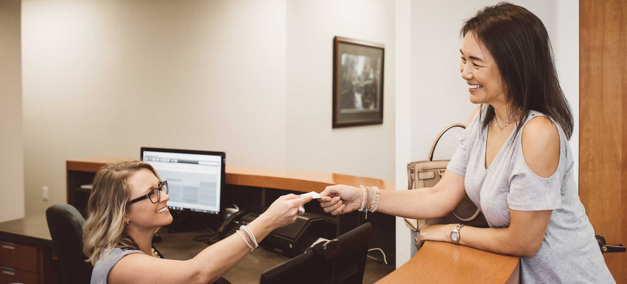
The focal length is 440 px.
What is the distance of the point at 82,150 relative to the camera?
5.23 metres

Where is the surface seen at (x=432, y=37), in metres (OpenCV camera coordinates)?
(0.53, -0.47, 1.96)

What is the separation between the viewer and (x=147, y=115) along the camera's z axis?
4.79 meters

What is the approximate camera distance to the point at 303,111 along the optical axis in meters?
4.36

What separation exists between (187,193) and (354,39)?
116 inches

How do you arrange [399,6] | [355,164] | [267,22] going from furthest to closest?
[355,164] > [267,22] > [399,6]

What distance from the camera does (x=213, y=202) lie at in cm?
257

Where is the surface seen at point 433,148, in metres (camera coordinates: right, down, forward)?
(0.52, 0.03, 1.87)

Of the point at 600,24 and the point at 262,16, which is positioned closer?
the point at 600,24

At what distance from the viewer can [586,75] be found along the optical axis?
2135 millimetres

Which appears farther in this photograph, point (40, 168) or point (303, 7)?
point (40, 168)

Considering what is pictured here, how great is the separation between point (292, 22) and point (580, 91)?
2.70 m

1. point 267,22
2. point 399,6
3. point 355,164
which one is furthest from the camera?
point 355,164

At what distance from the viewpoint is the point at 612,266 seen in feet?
6.95

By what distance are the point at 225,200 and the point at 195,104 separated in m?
2.03

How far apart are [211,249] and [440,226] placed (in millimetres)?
768

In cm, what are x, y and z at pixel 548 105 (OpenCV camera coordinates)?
(66, -10, 122)

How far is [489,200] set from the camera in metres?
1.30

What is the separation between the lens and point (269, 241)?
226cm

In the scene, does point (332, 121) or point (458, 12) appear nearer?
point (458, 12)

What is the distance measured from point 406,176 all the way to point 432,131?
0.24 metres

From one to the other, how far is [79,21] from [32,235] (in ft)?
11.0

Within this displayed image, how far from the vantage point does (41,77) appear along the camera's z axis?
5402 mm
